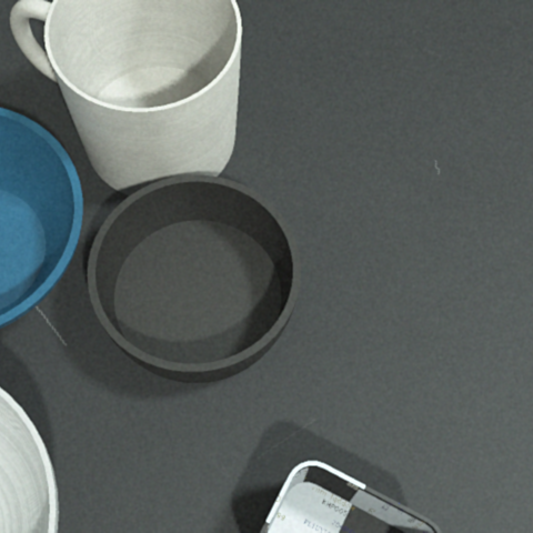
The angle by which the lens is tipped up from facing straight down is 23°.
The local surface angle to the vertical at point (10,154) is 30°.
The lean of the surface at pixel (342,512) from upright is 90°.
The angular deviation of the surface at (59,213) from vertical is 32°.
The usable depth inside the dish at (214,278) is 0.038m.
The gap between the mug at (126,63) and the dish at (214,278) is 0.006m.
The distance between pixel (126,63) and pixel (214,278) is 0.144m.
